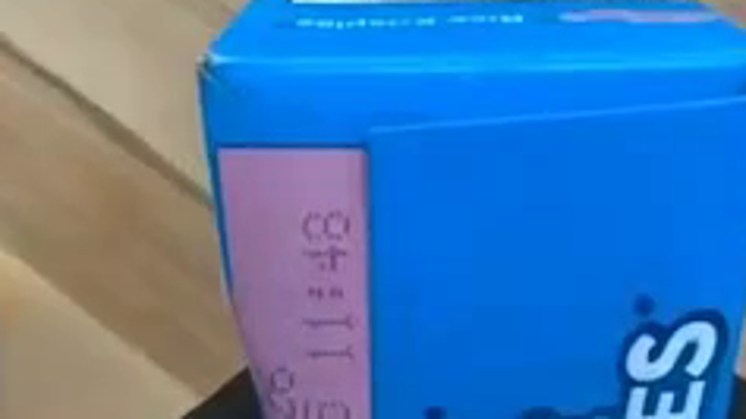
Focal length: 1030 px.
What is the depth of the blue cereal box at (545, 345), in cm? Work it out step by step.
True size ≈ 4.1 cm
Opposite edges: (241, 339), (738, 350)
Size in pixels = √((738 − 241)² + (350 − 339)²) = 497 px
Distance = focal length × true size ÷ size in pixels = 1030 × 4.1 ÷ 497 = 8.5 cm
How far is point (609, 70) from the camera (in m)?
0.076
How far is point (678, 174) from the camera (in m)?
0.079
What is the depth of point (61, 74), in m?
0.232
